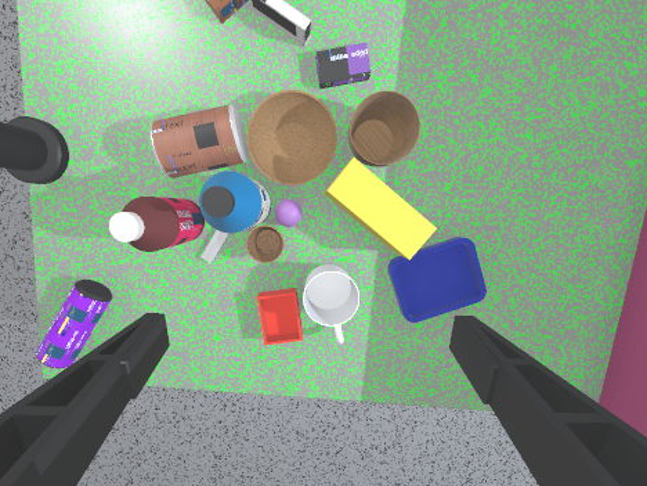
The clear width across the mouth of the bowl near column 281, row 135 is 11.4 centimetres.
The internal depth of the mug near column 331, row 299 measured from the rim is 6.9 centimetres.
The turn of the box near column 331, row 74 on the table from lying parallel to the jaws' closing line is 10°.
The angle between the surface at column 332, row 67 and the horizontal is 0°.
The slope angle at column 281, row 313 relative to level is 0°.
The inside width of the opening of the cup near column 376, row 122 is 8.2 centimetres.
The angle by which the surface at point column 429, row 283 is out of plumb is 90°.
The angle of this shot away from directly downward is 6°.
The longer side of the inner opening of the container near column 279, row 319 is 6.8 centimetres.
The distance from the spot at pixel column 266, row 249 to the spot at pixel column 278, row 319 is 11.0 centimetres.
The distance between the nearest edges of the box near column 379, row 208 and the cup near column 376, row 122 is 0.8 centimetres.
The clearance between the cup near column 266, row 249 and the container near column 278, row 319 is 5.1 centimetres.
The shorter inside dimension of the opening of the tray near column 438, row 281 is 8.5 centimetres.
